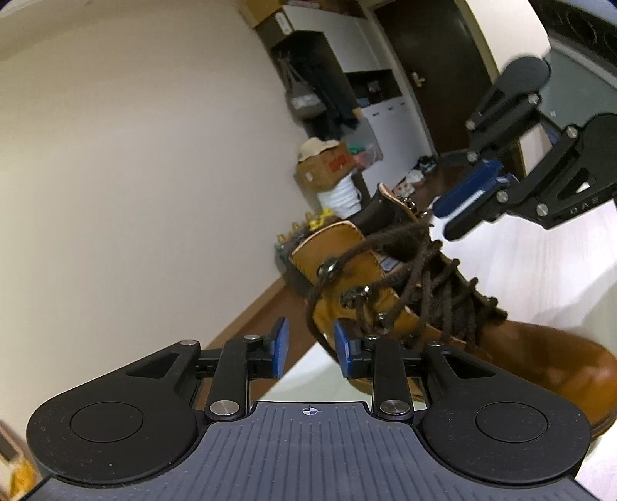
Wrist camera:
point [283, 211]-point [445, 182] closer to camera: point [283, 211]
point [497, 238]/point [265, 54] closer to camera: point [497, 238]
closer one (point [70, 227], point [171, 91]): point [70, 227]
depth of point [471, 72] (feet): 7.5
